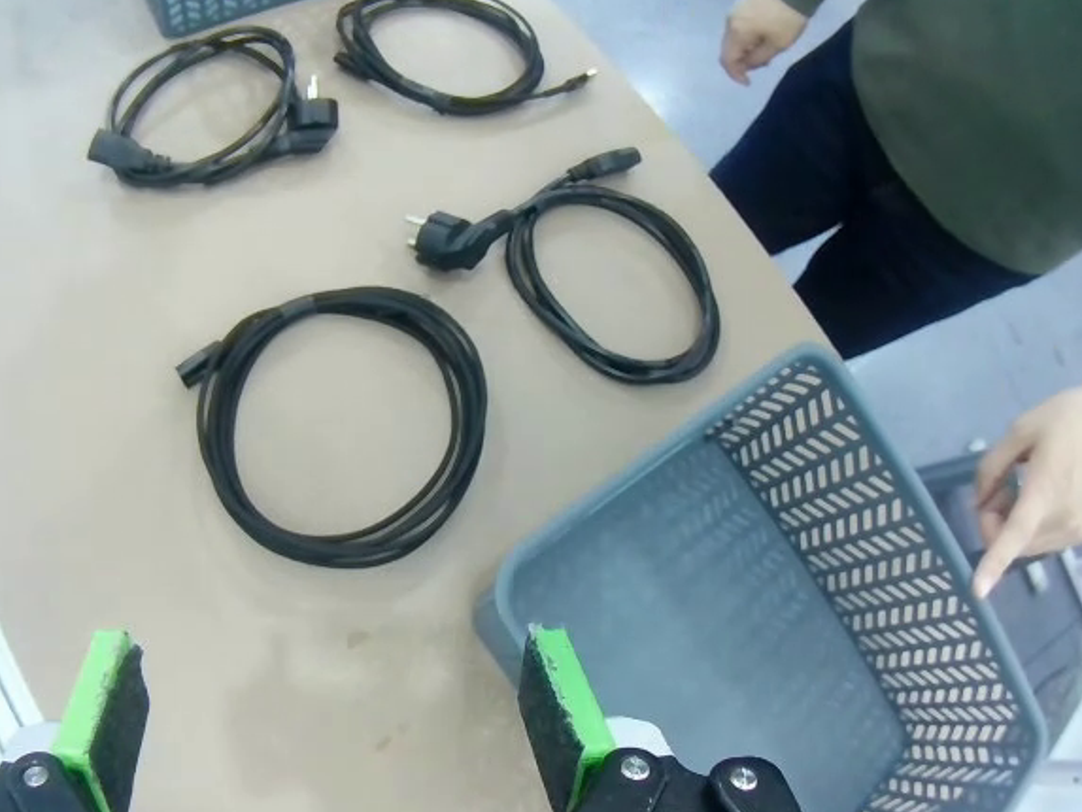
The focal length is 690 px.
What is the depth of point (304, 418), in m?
0.423
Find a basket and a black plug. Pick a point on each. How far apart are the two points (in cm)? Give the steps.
Basket: at (760, 595), depth ≈ 42.7 cm
Black plug: at (450, 242), depth ≈ 43.5 cm
Difference across the image ≈ 30.7 cm
Depth difference = 43.5 - 42.7 = 0.8 cm
Straight-line distance = √(difference across the image² + depth difference²) = √(30.7² + 0.8²) = 30.7 cm
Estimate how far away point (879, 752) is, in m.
0.421
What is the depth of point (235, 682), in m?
0.376
